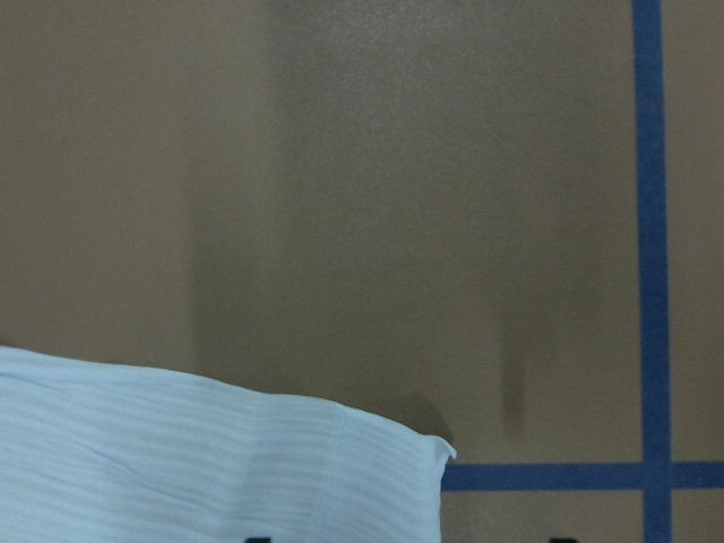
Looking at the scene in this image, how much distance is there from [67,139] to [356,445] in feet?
0.51

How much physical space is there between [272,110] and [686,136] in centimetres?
14.8

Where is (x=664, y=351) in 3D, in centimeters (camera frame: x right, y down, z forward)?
(10.7, 2.9, 18.6)

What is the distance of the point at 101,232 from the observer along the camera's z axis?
19.6cm

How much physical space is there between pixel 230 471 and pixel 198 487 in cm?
1.4

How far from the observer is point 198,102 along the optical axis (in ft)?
0.64

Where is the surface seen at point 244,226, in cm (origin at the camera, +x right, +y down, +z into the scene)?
(-4.4, -1.6, 19.3)

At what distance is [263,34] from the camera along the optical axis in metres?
0.19

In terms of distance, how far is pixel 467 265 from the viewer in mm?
189

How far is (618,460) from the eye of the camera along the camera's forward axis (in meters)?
0.19

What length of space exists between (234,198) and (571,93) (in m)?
0.13

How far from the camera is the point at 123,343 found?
0.644ft

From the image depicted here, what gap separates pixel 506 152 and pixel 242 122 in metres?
0.10

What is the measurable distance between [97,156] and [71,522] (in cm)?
13.8

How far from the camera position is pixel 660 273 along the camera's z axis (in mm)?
185

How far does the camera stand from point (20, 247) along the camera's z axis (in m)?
0.20

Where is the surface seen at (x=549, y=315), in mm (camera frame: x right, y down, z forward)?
(67, 16, 188)

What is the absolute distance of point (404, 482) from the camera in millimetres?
182
